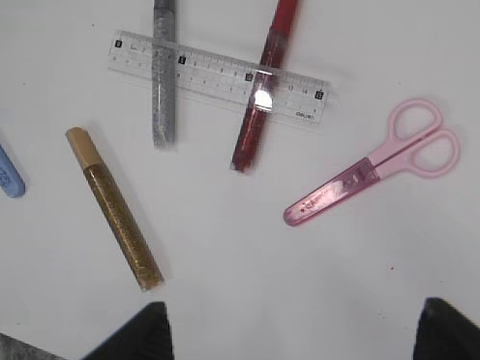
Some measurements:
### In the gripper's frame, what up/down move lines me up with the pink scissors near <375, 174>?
3.2 centimeters down

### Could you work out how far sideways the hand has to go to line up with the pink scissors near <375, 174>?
6.0 centimeters to the right

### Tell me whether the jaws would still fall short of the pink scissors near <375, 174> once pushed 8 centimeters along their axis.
Yes

